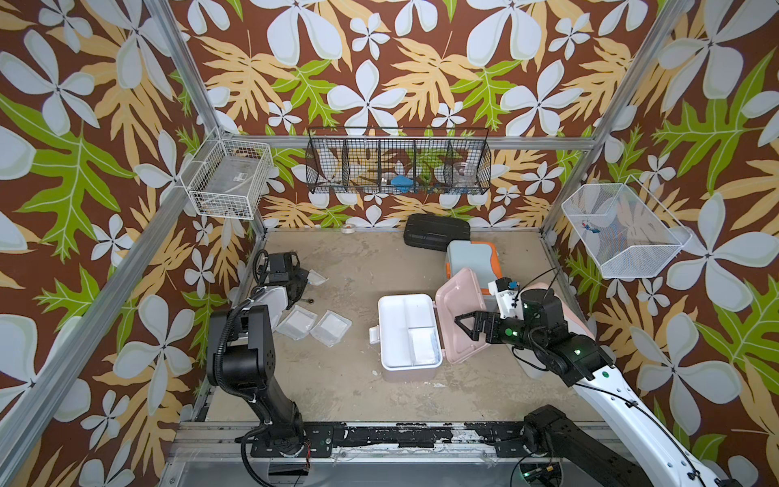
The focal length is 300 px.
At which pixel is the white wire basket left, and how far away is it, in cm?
(224, 182), 85.6 cm
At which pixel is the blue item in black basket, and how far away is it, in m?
(403, 183), 0.962 m
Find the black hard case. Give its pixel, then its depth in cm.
(425, 231), 114.3 cm
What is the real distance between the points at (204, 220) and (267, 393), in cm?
60.5
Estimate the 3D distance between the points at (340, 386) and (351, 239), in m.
0.57
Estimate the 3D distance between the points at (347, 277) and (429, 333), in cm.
39.4
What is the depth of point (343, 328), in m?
0.95
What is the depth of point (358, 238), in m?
1.21
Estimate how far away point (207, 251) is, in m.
0.92
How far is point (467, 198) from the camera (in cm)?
115.6
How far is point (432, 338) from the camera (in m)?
0.82
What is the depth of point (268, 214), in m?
1.23
